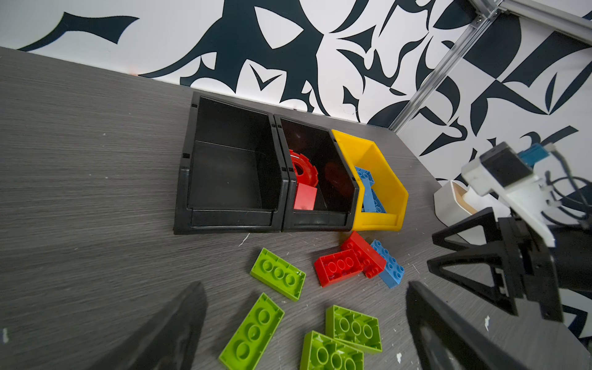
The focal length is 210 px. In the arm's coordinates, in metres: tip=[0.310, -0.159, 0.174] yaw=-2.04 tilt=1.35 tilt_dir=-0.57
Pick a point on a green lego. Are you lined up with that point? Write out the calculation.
Green lego: pixel (243, 351)
Going straight down, the gripper lands at: (230, 365)
Offset right in the picture ~ 0.009 m
Offset up in the picture ~ 0.010 m
Picture right, in the arm's axes = (cos(yaw), sin(yaw)) = (cos(-2.04), sin(-2.04)) = (-0.452, -0.892)
Picture up, in the arm's axes = (-sin(yaw), cos(yaw)) = (0.892, -0.452)
Move = offset right * picture right + offset up * picture up = 0.009 * (-0.452, -0.892) + 0.010 * (0.892, -0.452) = (0.005, -0.013) m
Goal = tip + move = (0.310, -0.159) + (0.005, -0.013) = (0.315, -0.172) m
Distance to move = sqrt(0.005**2 + (-0.013)**2) = 0.014 m
Lined up (within 0.02 m)? 0.014 < 0.02, so yes
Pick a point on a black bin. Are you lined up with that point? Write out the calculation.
Black bin: pixel (233, 171)
Going straight down, the gripper lands at: (230, 365)
Offset right in the picture ~ -0.054 m
Offset up in the picture ~ 0.225 m
Picture right, in the arm's axes = (cos(yaw), sin(yaw)) = (cos(-2.04), sin(-2.04)) = (-0.452, -0.892)
Picture up, in the arm's axes = (-sin(yaw), cos(yaw)) = (0.892, -0.452)
Move = offset right * picture right + offset up * picture up = -0.054 * (-0.452, -0.892) + 0.225 * (0.892, -0.452) = (0.225, -0.054) m
Goal = tip + move = (0.310, -0.159) + (0.225, -0.054) = (0.535, -0.213) m
Distance to move = sqrt(0.225**2 + (-0.054)**2) = 0.231 m
Lined up (within 0.02 m)? 0.231 >= 0.02, so no
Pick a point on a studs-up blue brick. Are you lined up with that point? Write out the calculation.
Studs-up blue brick: pixel (393, 273)
Going straight down, the gripper lands at: (230, 365)
Offset right in the picture ~ 0.226 m
Offset up in the picture ~ 0.118 m
Picture right, in the arm's axes = (cos(yaw), sin(yaw)) = (cos(-2.04), sin(-2.04)) = (-0.452, -0.892)
Picture up, in the arm's axes = (-sin(yaw), cos(yaw)) = (0.892, -0.452)
Move = offset right * picture right + offset up * picture up = 0.226 * (-0.452, -0.892) + 0.118 * (0.892, -0.452) = (0.003, -0.255) m
Goal = tip + move = (0.310, -0.159) + (0.003, -0.255) = (0.313, -0.414) m
Distance to move = sqrt(0.003**2 + (-0.255)**2) = 0.255 m
Lined up (within 0.02 m)? 0.255 >= 0.02, so no
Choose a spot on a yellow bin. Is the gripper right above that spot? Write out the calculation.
Yellow bin: pixel (362, 154)
Going straight down, the gripper lands at: (230, 365)
Offset right in the picture ~ 0.192 m
Offset up in the picture ~ 0.340 m
Picture right, in the arm's axes = (cos(yaw), sin(yaw)) = (cos(-2.04), sin(-2.04)) = (-0.452, -0.892)
Picture up, in the arm's axes = (-sin(yaw), cos(yaw)) = (0.892, -0.452)
Move = offset right * picture right + offset up * picture up = 0.192 * (-0.452, -0.892) + 0.340 * (0.892, -0.452) = (0.216, -0.325) m
Goal = tip + move = (0.310, -0.159) + (0.216, -0.325) = (0.526, -0.484) m
Distance to move = sqrt(0.216**2 + (-0.325)**2) = 0.390 m
Lined up (within 0.02 m)? 0.390 >= 0.02, so no
